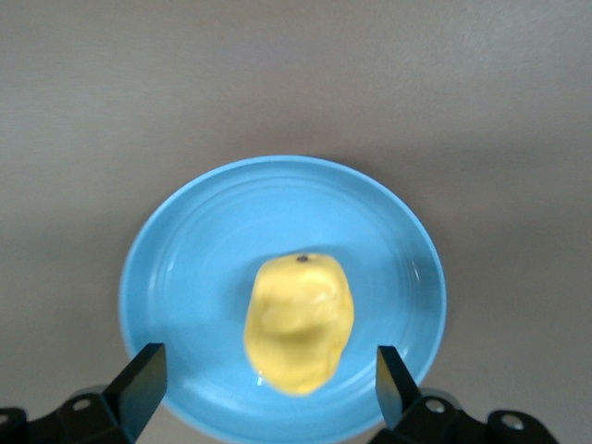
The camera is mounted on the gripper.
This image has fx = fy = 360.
Input: closest to cam between the point at <364, 359> and the point at <309, 98>? Reply in plain English.
Output: The point at <309, 98> is in front.
Input: Which one is closer up, the point at <444, 356> or the point at <302, 353>? Reply in plain English.
Output: That would be the point at <302, 353>.
Input: is the camera less than 18 cm away from the point at <100, 260>
Output: No
Input: Estimate the camera's range to the point at <571, 79>. Reply in plain English.
Output: I'd say 21.2 cm.
Input: Straight-line distance, the point at <364, 359> to the point at <571, 79>? Reply in plain English.
Output: They're about 21.7 cm apart.
Input: Give the depth of the point at <178, 381> relative to the camera. Reply in plain English.
Output: 23.9 cm.
Input: Based on this photo, what's the distance between the point at <178, 381> and the point at <309, 98>? Reply in plain English.
Output: It's about 20.2 cm.
